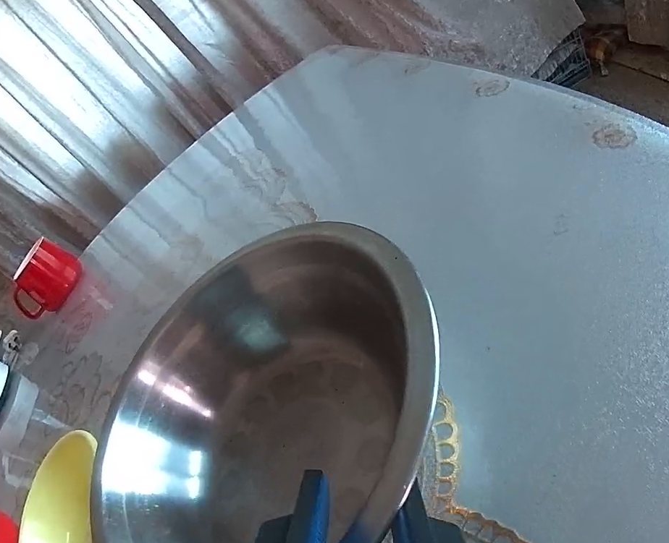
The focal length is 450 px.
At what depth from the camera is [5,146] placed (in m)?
1.309

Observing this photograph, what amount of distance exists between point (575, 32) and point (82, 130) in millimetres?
1927

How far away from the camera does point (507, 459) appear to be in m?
0.134

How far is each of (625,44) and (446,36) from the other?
3.576ft

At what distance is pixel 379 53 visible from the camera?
0.487 metres

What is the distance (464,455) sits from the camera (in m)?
0.144

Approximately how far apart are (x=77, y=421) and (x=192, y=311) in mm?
240

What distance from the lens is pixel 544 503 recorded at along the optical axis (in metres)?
0.117

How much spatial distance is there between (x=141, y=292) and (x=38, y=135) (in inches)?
56.40

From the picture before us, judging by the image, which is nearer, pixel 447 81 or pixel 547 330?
pixel 547 330

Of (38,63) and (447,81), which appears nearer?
(447,81)

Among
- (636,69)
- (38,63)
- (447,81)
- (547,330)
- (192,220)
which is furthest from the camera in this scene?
(636,69)

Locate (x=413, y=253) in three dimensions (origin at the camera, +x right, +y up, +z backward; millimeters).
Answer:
(40, 10, -229)

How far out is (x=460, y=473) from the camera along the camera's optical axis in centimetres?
14.0

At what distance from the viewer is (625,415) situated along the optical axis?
121 millimetres

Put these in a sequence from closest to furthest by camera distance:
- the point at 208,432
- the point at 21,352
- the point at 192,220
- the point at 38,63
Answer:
the point at 208,432 → the point at 192,220 → the point at 21,352 → the point at 38,63

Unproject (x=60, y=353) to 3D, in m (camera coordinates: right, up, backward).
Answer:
(-0.328, -0.080, -0.453)

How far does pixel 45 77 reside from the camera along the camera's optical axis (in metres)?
1.249

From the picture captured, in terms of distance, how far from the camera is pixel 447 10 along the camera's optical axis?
4.172ft

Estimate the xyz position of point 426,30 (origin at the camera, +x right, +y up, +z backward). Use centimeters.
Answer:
(27.7, 80.3, -127.8)

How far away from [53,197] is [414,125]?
64.95 inches

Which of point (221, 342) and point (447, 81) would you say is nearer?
point (221, 342)

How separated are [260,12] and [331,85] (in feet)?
3.692
